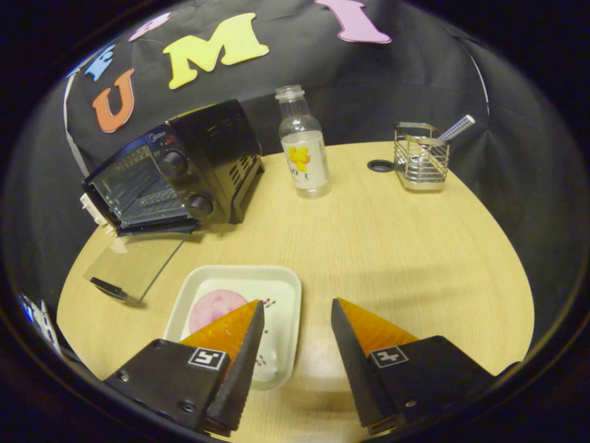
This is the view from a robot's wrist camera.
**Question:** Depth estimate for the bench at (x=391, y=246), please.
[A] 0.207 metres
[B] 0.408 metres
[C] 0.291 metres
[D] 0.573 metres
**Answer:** [A]

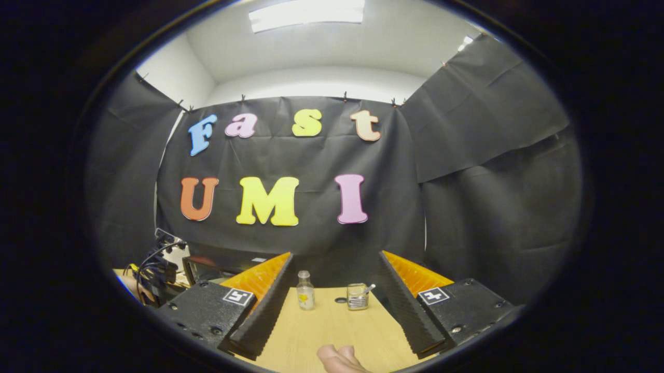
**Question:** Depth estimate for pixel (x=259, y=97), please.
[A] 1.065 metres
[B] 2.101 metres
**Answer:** [A]

